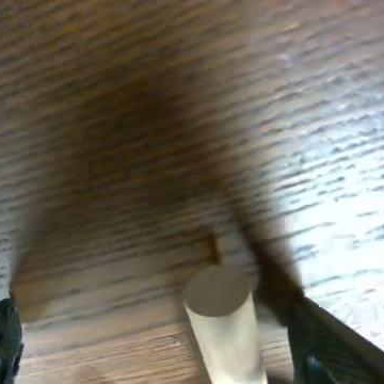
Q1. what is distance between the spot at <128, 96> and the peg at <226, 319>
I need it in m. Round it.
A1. 0.05m or so.

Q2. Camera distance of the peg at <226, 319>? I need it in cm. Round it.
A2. About 8cm from the camera.

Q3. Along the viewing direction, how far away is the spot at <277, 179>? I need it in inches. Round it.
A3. Roughly 3in from the viewpoint.

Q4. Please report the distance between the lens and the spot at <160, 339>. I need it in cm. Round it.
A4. 10cm, roughly.

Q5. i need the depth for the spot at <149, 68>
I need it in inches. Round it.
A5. Its depth is about 3in.

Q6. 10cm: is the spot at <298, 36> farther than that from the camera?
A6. no

